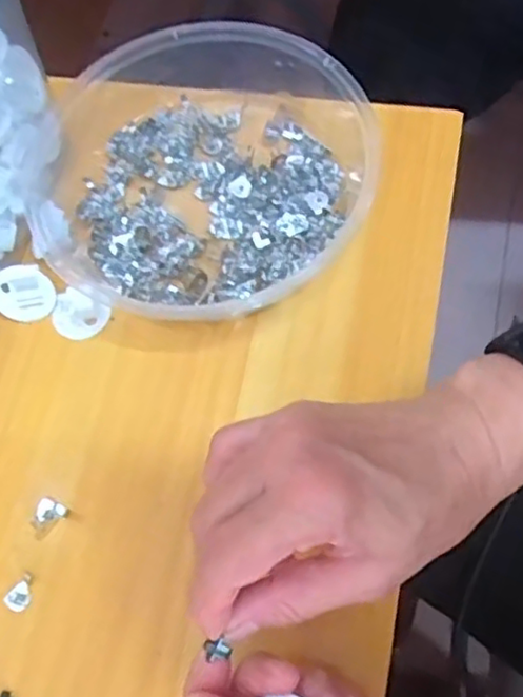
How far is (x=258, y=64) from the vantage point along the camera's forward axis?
42.5cm

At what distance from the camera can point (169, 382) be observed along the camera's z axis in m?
0.38

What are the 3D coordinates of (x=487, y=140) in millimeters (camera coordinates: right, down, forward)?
(331, -304, 1036)

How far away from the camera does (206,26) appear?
414 mm

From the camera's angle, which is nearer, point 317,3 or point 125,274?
point 125,274

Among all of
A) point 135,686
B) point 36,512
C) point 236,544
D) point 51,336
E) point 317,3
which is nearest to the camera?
point 236,544

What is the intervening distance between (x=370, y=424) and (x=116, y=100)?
0.30m

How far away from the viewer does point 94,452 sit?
0.37 m

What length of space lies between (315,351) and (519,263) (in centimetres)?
62.1

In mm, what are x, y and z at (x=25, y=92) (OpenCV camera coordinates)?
(-127, -138, 395)

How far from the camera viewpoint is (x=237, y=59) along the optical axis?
1.399 ft

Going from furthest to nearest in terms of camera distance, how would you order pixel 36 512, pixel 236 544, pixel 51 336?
1. pixel 51 336
2. pixel 36 512
3. pixel 236 544

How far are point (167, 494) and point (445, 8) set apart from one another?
1.616 ft

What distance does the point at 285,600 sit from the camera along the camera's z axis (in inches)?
10.19

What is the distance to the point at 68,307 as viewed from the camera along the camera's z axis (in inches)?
15.56

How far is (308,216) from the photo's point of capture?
39.4 cm

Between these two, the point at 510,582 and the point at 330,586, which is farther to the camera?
the point at 510,582

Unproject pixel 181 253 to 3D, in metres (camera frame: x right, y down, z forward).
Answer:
(-0.045, -0.054, 0.406)

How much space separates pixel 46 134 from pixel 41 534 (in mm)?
227

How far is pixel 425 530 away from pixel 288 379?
5.57 inches

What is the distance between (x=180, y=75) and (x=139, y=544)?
28.3 cm

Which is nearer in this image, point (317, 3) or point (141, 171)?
point (141, 171)

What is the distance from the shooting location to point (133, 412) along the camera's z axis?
0.38 meters
